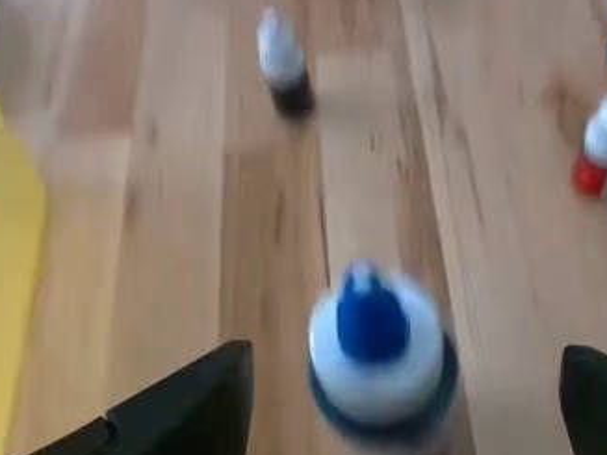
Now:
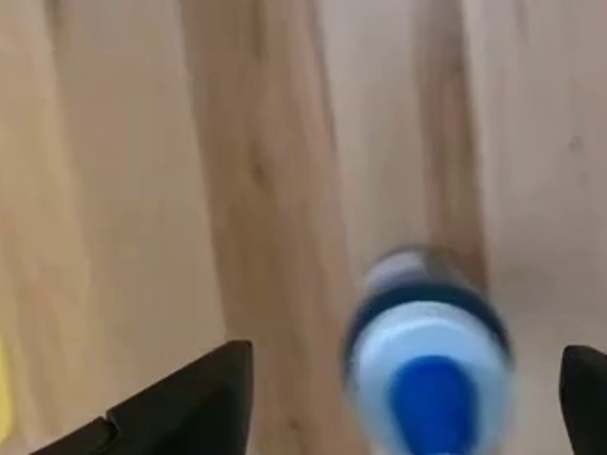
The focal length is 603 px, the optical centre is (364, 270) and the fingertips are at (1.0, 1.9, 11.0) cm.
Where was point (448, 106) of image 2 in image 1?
[426, 272]
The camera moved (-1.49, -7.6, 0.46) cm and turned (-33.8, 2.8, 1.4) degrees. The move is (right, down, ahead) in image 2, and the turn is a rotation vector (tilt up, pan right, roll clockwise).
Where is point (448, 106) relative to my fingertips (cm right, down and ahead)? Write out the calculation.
Same point in image 1: (426, 272)
Lens distortion: small
With the camera's turn undone = (426, 272) rotated by (33.8, -2.8, -1.4) degrees = (400, -132)
Parallax in y = -132 − 106 = -238 px
Pixels from centre = -132 − 270 = -402 px
Depth = (focal length × move down − pixels from centre × move ahead) / parallax = (603 × (-7.6) − (-402) × 0.46) / (-238) = (-4582.8 − (-184.92)) / (-238) = -4397.88 / (-238) = 18.5 cm
Right of the camera = (x − centre x) × depth / focal length = (448 − 364) × 18.5 / 603 = 2.6 cm
Down from the camera = (y − centre y) × depth / focal length = (106 − 270) × 18.5 / 603 = -5.0 cm
Offset = (right, down, depth) − fingertips = (2.6, -5.0, 18.5) − (1.0, 1.9, 11.0) = (1.6, -6.9, 7.5) cm
Between the fingers? no
